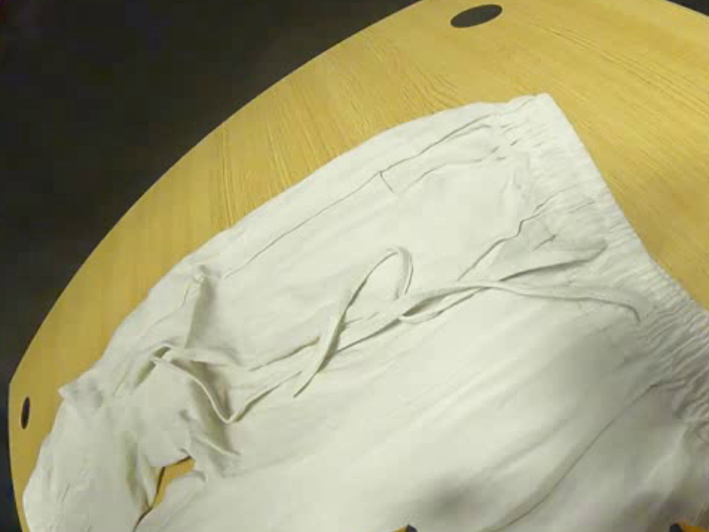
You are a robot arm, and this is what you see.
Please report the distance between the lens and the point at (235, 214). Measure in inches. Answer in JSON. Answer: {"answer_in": 15.7}
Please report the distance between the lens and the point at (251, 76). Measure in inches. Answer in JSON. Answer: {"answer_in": 20.6}
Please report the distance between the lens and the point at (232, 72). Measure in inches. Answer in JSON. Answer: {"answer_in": 19.9}
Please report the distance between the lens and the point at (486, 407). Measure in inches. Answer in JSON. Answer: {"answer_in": 7.4}
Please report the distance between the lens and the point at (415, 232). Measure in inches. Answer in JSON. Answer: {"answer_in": 10.7}
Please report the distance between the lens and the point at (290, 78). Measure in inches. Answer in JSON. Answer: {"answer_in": 21.0}
